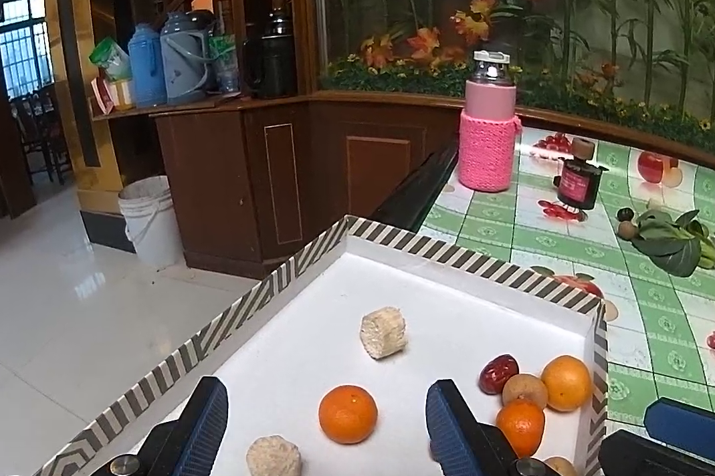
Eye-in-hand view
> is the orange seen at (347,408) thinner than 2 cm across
No
